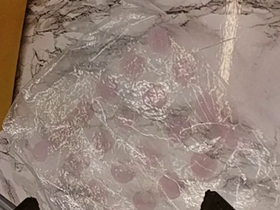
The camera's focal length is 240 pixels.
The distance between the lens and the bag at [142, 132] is 0.25 m.
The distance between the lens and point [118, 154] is 0.26 m.
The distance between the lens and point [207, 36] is 0.22 m.
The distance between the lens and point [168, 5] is 0.23 m.
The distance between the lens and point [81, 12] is 0.28 m.
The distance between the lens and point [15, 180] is 0.33 m.
